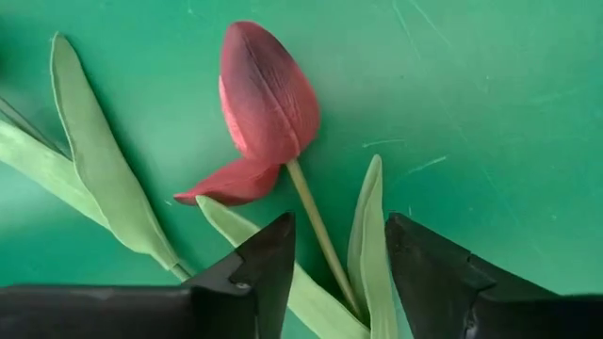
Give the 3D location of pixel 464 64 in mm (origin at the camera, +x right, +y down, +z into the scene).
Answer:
(59, -40, 111)

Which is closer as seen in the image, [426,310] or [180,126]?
[426,310]

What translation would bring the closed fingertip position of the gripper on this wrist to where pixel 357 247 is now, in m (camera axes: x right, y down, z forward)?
(0.010, 0.009, 0.006)

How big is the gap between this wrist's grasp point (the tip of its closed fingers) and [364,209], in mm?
14

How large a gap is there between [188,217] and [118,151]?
0.039 metres

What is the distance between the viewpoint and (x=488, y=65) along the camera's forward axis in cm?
11.1

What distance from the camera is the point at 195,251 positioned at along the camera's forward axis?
0.418 ft

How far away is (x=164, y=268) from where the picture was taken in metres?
0.125

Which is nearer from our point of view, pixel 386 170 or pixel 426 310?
pixel 426 310

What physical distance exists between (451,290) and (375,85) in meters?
0.078

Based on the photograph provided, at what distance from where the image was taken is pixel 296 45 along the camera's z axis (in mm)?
114

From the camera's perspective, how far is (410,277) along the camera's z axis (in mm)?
78

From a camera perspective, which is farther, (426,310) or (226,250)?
(226,250)

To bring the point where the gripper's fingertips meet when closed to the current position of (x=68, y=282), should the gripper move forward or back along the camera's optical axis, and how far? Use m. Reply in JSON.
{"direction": "forward", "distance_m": 0.023}

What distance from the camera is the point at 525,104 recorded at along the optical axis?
11.1 cm

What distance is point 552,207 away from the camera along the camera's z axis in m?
0.115

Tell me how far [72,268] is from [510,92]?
0.629ft

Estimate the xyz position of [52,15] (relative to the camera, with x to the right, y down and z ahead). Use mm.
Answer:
(-100, -62, 119)

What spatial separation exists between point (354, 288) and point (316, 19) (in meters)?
0.104

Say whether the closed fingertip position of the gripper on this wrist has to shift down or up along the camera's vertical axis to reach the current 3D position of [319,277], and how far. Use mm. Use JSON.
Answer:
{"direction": "down", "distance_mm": 23}

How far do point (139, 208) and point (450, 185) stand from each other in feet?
0.403

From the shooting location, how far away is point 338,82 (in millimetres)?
115

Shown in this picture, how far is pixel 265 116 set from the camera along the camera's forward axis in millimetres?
89

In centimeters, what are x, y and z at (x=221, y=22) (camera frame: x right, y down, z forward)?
(-3.1, -5.7, 11.5)

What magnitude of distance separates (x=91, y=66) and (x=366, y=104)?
4.32 inches
